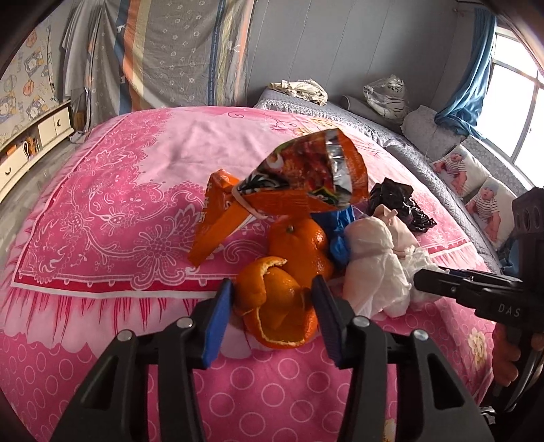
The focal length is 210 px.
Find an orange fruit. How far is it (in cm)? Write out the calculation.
Pixel: (297, 240)
Opposite edges: (277, 220), (328, 278)
Apparent span = √((328 − 277)² + (278 − 220)²) = 77 px
Actual span ≈ 5.8 cm
Distance = focal length × actual span ÷ apparent span = 210 × 5.8 ÷ 77 = 15.8 cm
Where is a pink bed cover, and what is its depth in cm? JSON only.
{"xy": [97, 264], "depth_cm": 11.9}
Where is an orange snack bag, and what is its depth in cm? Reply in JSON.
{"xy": [314, 172], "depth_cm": 10.4}
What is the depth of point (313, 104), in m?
1.391
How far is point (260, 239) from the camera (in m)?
0.179
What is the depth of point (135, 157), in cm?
22.9
